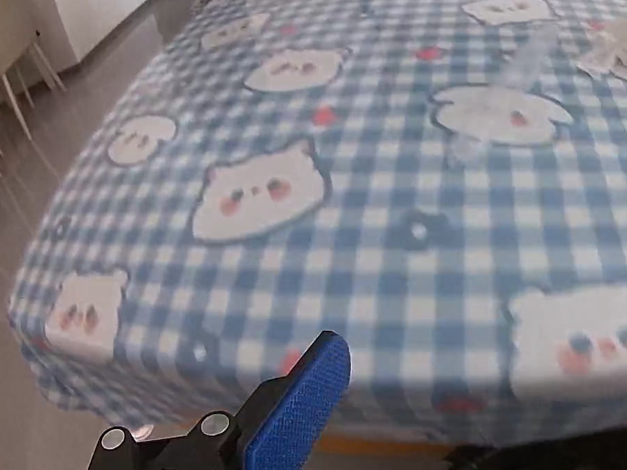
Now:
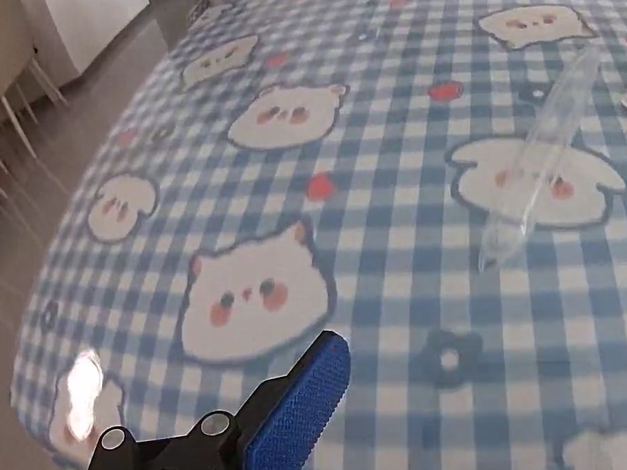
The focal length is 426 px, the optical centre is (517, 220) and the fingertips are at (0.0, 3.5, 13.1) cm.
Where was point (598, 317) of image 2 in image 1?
[544, 207]
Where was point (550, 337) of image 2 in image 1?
[503, 218]
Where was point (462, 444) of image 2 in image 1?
[425, 294]
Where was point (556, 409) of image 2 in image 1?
[506, 270]
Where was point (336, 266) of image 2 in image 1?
[333, 169]
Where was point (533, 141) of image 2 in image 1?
[497, 87]
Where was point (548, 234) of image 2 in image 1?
[506, 149]
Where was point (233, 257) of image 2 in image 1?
[245, 166]
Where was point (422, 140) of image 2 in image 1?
[409, 86]
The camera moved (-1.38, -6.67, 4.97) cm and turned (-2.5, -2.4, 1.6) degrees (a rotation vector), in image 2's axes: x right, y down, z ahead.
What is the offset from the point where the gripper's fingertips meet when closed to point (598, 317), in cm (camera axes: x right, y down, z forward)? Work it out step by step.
Match in image 1: (544, 207)
Lens distortion: small
Without the rotation = (544, 207) rotated by (2.5, 2.4, -1.6) degrees = (561, 187)
Disparity in y = 187 - 317 = -130 px
Pixels from centre = 187 - 220 = -33 px
Depth = (focal length * move down - pixels from centre * move ahead) / disparity = (426 * (-6.67) - (-33) * 4.97) / (-130) = (-2841.42 - (-164.01)) / (-130) = -2677.41 / (-130) = 20.6 cm
Right of the camera ~ 4.0 cm
Down from the camera ~ 4.9 cm
Offset = (right, down, depth) - fingertips = (4.0, 4.9, 20.6) - (0.0, 3.5, 13.1) = (4.0, 1.4, 7.5) cm
Is that point where the fingertips would close? no
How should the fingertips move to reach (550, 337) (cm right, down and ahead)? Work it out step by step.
Match in image 1: (503, 218)
Lens distortion: small
Without the rotation = (503, 218) rotated by (2.5, 2.4, -1.6) degrees = (521, 200)
Disparity in y = 200 - 337 = -137 px
Pixels from centre = 200 - 220 = -20 px
Depth = (focal length * move down - pixels from centre * move ahead) / disparity = (426 * (-6.67) - (-20) * 4.97) / (-137) = (-2841.42 - (-99.4)) / (-137) = -2742.02 / (-137) = 20.0 cm
Right of the camera ~ 1.6 cm
Down from the camera ~ 5.7 cm
Offset = (right, down, depth) - fingertips = (1.6, 5.7, 20.0) - (0.0, 3.5, 13.1) = (1.6, 2.2, 6.9) cm
Is that point where the fingertips would close? no
